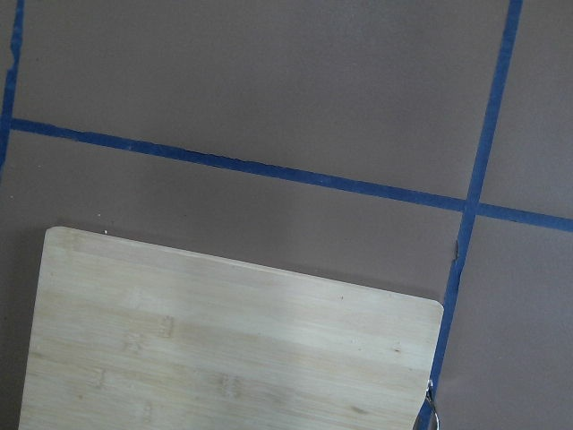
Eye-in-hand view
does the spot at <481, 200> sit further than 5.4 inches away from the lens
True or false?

True.

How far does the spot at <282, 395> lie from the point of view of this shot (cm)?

34.3 centimetres.

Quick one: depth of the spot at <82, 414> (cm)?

35.4 centimetres.

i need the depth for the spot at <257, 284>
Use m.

0.341 metres.

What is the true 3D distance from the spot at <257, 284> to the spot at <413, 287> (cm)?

13.0 centimetres.

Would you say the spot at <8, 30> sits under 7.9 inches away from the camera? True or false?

False.

